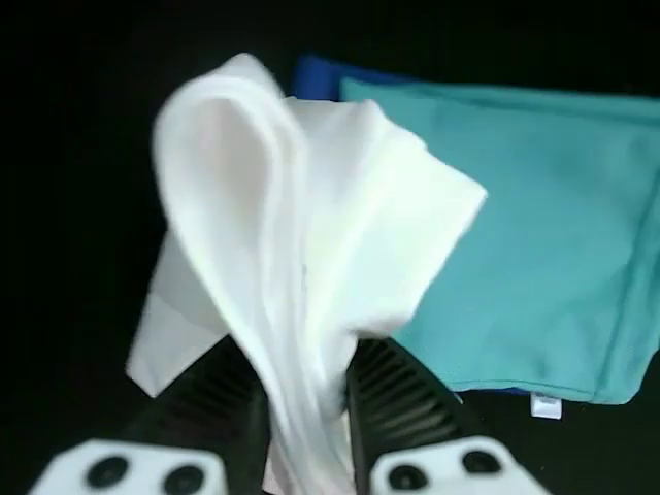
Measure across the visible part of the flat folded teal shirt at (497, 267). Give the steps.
Physical span ≈ 15.6 cm
Edges: (490, 388), (508, 87)
Span in the image = √((508 - 490)² + (388 - 87)²) = 302 px
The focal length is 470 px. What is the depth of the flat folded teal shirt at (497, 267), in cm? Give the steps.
Depth = focal length × physical span / span in the image = 470 × 15.6 / 302 = 24.3 cm
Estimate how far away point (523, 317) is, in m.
0.249
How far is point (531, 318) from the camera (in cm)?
25.0
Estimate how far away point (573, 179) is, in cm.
24.5
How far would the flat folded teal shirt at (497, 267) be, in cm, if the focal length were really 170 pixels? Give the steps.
Depth = focal length × physical span / span in the image = 170 × 15.6 / 302 = 8.8 cm
